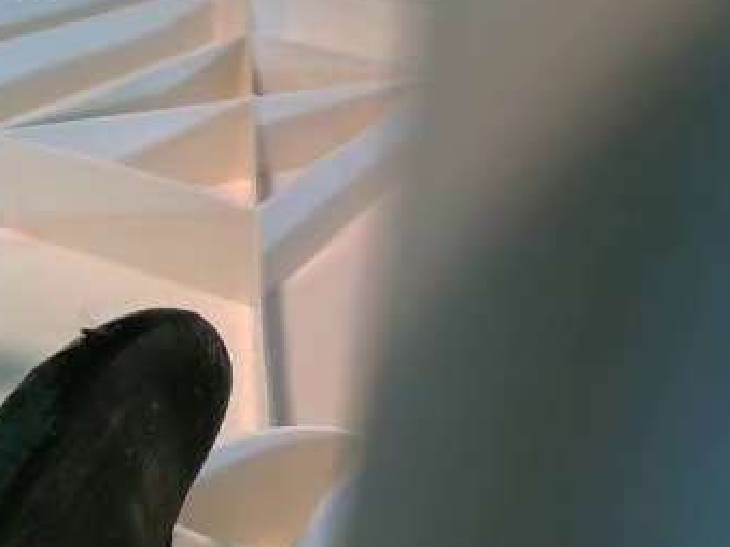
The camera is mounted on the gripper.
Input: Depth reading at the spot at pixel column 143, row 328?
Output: 91 millimeters
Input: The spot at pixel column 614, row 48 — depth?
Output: 80 millimeters
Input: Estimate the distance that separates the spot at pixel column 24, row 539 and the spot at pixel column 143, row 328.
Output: 31 millimeters
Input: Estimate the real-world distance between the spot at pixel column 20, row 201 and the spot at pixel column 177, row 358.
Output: 218 millimeters
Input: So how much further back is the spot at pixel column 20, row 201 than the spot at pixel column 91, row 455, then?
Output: 215 millimeters
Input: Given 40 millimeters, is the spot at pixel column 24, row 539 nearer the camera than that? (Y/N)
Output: N
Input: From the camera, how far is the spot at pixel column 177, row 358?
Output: 91 millimeters
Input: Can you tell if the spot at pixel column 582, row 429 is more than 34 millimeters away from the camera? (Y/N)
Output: Y
